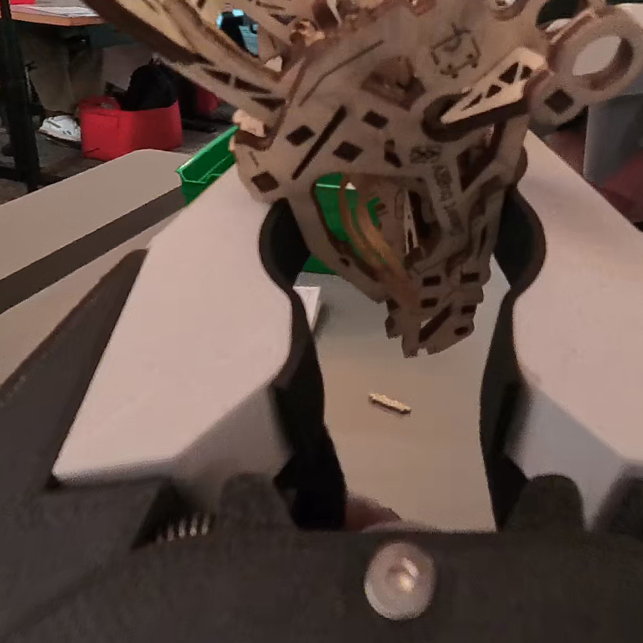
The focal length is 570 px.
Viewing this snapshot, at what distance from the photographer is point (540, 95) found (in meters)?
0.069

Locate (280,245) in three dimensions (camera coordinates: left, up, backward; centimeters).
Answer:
(0.6, 1.4, -9.9)

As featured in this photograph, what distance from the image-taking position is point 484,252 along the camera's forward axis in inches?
4.43

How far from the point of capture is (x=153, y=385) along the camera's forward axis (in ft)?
0.255

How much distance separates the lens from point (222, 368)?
0.078 metres

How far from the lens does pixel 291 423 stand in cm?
7.8

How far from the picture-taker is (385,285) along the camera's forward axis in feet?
0.380

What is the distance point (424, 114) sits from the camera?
8.1 cm

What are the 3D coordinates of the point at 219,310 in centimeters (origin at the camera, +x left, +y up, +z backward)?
(1.4, 0.3, -8.5)

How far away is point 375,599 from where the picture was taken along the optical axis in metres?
0.056

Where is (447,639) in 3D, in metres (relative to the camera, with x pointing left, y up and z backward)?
(-0.011, -0.024, -0.052)

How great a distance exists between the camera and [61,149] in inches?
116.85
